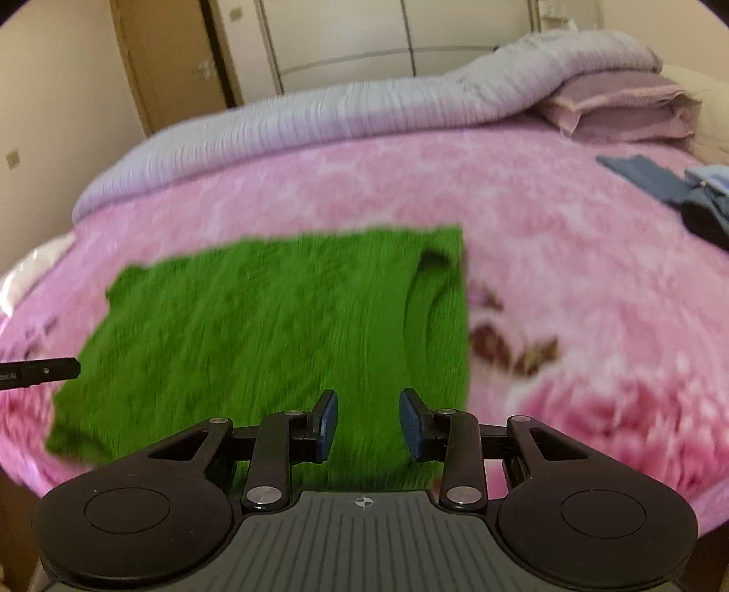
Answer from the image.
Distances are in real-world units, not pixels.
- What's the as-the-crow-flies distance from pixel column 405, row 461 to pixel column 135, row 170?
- 112.7 cm
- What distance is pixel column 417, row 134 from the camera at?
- 71.0 cm
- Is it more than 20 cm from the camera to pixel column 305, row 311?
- yep
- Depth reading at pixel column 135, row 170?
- 82.3 cm
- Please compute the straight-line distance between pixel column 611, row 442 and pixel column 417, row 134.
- 75.3 cm
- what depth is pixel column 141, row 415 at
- 20.5 cm
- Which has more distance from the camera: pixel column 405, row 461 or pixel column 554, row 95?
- pixel column 554, row 95
